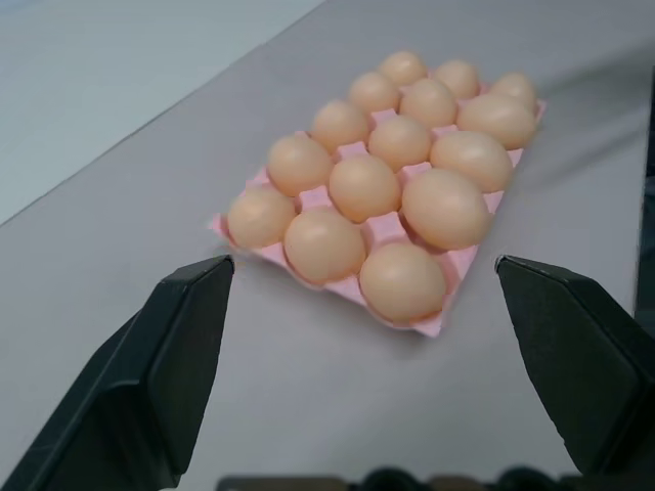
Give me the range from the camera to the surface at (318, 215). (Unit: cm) Approximately 20.8 centimetres.
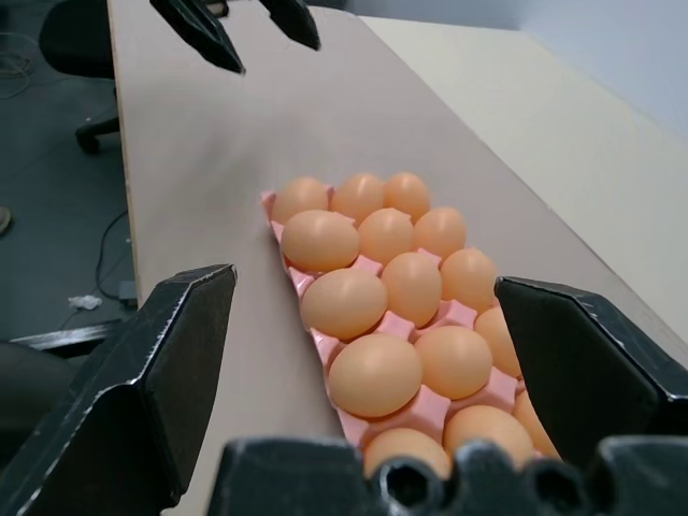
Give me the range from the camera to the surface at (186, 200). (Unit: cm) Approximately 33.1 centimetres.
